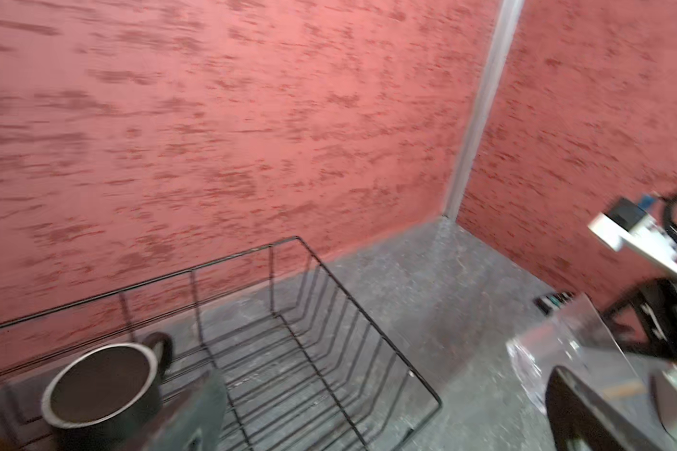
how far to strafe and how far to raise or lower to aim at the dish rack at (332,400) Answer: 73 mm to the left, 349 mm down
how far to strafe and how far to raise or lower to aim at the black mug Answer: 254 mm to the left, 190 mm down
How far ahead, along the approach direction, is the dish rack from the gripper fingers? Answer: Approx. 223 mm
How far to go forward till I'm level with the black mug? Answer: Approx. 121 mm
